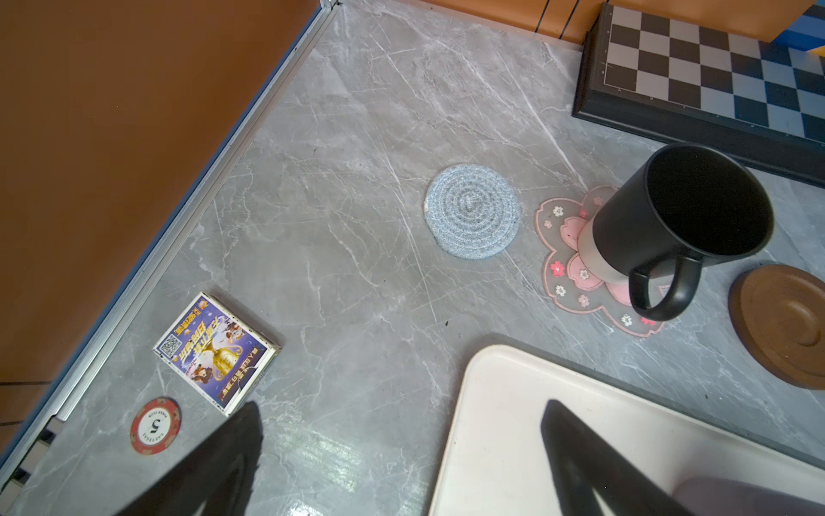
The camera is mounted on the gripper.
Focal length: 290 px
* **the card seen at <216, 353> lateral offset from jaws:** Left: 0.16 m.
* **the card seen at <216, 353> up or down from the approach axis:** Down.
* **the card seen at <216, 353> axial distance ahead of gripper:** 0.13 m.
